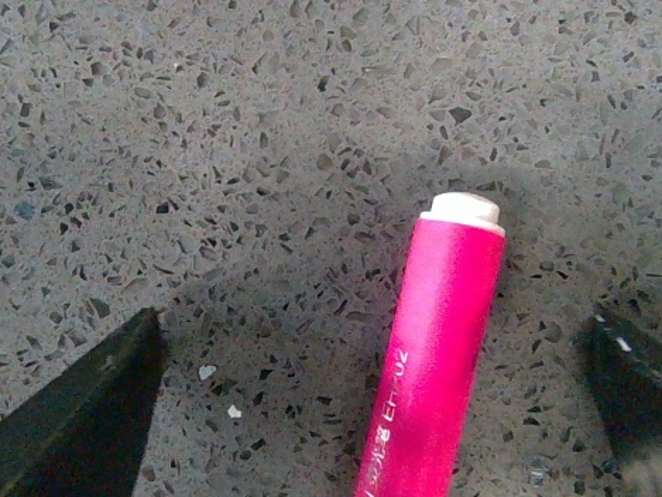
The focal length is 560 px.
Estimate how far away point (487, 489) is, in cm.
9.7
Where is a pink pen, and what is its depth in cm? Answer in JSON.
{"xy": [456, 239], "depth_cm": 9.0}
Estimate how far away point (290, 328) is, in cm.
10.3
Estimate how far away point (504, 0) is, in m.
0.107
